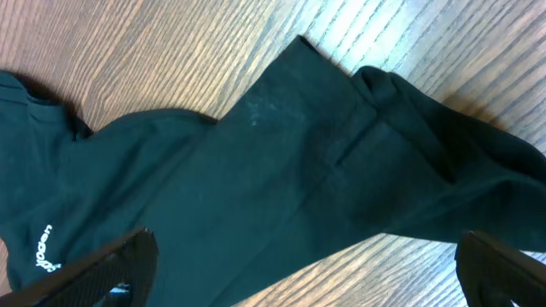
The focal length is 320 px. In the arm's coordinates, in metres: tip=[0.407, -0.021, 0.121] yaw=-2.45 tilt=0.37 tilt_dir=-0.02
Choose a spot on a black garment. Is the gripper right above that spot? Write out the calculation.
Black garment: pixel (336, 162)
Spot straight below the gripper: (360, 145)
Gap right in the picture: about -0.016 m
Gap up in the picture: about -0.014 m
Picture right, in the arm's axes = (cos(yaw), sin(yaw)) = (cos(-2.45), sin(-2.45)) = (-0.770, -0.638)
Picture up, in the arm's axes = (-sin(yaw), cos(yaw)) = (0.638, -0.770)
Move = gap right * picture right + gap up * picture up = -0.016 * (-0.770, -0.638) + (-0.014) * (0.638, -0.770) = (0.003, 0.021) m
New position = tip + move = (0.407, -0.021) + (0.003, 0.021) = (0.410, 0.000) m
Length of the move = sqrt(0.003^2 + 0.021^2) = 0.021 m
Lined up (within 0.02 m)? 0.021 >= 0.02, so no
